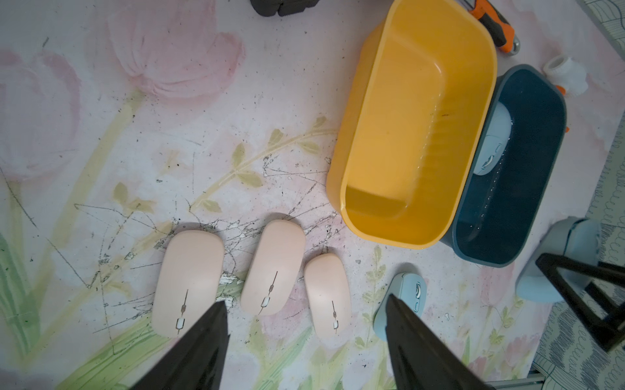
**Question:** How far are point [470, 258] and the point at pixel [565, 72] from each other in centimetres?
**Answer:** 33.6 centimetres

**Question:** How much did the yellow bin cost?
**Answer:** Can't tell from the photo.

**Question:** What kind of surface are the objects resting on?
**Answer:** They are on a pale, worn surface with a pink flower and green leaf pattern.

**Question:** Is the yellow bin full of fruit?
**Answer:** No, the yellow bin is empty.

